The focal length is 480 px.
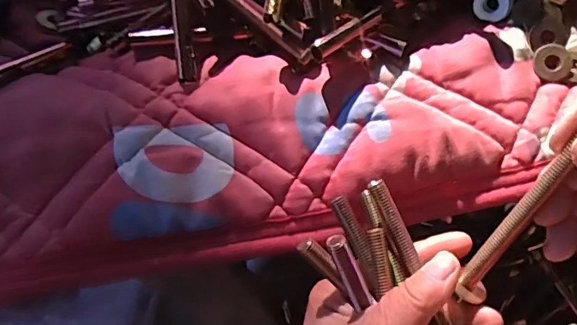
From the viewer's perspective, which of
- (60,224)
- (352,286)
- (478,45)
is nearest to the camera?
(352,286)

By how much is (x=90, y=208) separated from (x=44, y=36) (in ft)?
0.597

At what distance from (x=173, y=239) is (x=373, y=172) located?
0.411 feet

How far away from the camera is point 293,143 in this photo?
298 millimetres

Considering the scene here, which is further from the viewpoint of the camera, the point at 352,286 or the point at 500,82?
the point at 500,82

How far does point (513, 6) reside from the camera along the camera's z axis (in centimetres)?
32.2

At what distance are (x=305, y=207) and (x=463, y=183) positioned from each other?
0.329 ft

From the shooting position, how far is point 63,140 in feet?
0.961

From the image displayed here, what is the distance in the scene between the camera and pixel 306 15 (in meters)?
0.317

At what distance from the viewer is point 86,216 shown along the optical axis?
0.278 m

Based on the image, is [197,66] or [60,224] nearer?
[60,224]

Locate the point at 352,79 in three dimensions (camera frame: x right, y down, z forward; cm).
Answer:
(4.2, -5.4, 31.0)

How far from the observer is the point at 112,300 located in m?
0.666

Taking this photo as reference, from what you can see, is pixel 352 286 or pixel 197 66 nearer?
pixel 352 286

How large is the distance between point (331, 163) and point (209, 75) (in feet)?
0.335

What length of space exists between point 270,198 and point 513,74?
0.177 meters

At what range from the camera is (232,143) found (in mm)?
302

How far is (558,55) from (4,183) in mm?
352

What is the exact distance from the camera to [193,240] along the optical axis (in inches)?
11.27

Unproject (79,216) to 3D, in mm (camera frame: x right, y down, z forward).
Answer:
(-116, 30, 279)

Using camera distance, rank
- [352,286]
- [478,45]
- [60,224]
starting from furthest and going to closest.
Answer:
[478,45] > [60,224] > [352,286]

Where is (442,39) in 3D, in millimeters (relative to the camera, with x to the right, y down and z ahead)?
(104, -83, 317)

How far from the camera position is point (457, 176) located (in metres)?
0.291
